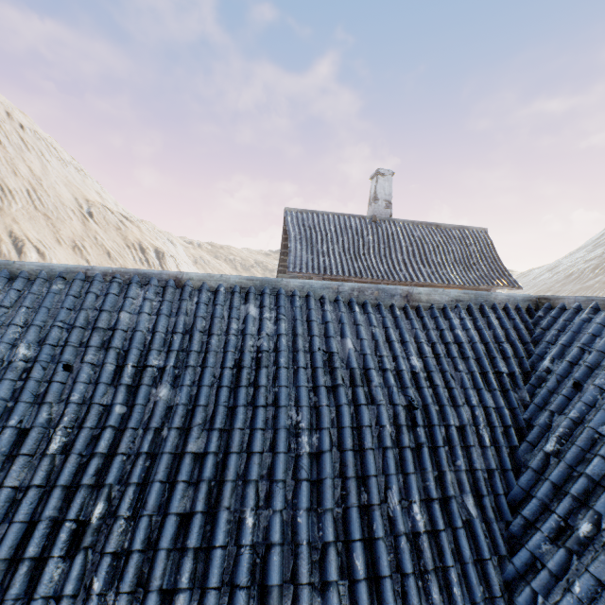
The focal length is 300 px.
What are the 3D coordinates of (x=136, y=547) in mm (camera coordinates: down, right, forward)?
(1768, -1195, 2180)

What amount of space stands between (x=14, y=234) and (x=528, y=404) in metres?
61.8

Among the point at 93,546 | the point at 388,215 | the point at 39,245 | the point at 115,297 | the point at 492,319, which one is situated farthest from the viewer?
the point at 39,245

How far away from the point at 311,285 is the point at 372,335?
0.97m

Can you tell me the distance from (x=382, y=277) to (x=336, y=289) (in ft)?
28.2

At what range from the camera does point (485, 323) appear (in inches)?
158

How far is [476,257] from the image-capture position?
549 inches

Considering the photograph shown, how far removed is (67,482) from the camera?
236 cm

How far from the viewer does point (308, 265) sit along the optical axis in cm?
1164

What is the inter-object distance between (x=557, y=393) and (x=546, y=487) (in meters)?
1.02

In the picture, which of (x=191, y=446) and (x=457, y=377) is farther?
(x=457, y=377)

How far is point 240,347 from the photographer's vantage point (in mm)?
3250

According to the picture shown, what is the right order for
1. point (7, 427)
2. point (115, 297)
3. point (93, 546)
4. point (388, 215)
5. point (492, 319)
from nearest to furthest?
1. point (93, 546)
2. point (7, 427)
3. point (115, 297)
4. point (492, 319)
5. point (388, 215)

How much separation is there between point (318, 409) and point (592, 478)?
7.66 ft

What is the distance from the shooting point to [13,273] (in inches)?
129

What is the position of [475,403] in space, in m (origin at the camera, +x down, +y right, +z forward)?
(1.09, 1.89, 3.29)

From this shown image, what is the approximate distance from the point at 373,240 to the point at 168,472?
12.5 meters

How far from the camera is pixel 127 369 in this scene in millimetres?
2900

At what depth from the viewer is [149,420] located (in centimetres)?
273

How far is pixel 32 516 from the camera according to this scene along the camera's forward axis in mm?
2229

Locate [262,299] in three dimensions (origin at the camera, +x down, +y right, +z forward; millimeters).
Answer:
(-40, -481, 3625)

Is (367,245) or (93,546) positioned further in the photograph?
(367,245)

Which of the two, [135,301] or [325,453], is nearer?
[325,453]
